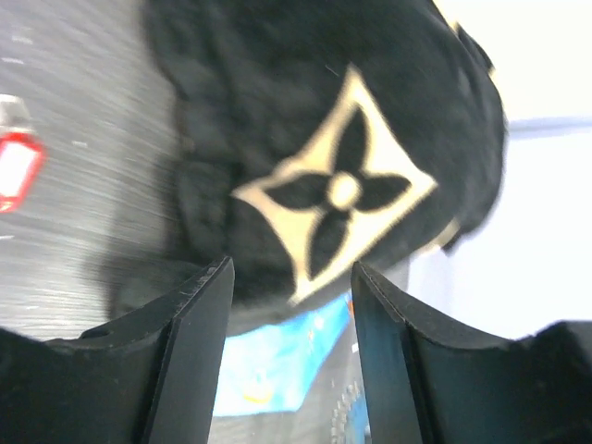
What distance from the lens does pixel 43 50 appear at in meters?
0.22

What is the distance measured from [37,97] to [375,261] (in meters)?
0.24

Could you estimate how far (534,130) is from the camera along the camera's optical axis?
2.913 feet

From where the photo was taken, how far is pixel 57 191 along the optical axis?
0.752 ft

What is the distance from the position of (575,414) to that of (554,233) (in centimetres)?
96.4

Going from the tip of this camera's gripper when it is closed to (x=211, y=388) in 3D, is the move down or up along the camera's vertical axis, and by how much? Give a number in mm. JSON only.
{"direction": "down", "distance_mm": 32}

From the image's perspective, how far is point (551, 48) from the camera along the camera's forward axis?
0.66m

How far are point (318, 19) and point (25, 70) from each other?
0.18 m

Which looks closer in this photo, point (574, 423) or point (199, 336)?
point (574, 423)

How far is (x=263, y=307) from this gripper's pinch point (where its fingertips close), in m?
0.10

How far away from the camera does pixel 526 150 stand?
89.1cm

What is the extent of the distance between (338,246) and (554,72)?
0.76m

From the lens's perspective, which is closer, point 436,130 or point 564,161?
point 436,130

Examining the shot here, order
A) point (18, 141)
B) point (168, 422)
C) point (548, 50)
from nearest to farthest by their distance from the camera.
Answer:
point (168, 422) < point (18, 141) < point (548, 50)

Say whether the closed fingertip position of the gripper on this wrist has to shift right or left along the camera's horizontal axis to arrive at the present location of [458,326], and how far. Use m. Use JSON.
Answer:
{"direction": "right", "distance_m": 0.038}

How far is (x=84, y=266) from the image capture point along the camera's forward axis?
24.5 cm

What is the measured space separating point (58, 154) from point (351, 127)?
0.626 feet

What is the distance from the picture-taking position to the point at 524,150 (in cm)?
89.3

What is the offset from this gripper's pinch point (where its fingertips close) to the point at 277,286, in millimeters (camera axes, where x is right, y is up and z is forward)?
(-11, -26, 96)

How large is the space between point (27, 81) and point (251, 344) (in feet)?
0.98

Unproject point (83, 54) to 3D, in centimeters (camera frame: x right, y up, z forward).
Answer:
(-14.2, 11.3, 24.0)

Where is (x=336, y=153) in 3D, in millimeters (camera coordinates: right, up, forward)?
(27, 47, 245)

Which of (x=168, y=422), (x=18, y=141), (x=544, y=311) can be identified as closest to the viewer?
(x=168, y=422)

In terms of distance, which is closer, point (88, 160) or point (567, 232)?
point (88, 160)

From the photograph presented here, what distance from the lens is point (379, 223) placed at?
249mm

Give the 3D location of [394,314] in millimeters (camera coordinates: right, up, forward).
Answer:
(24, -22, 87)

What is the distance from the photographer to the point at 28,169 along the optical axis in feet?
0.70
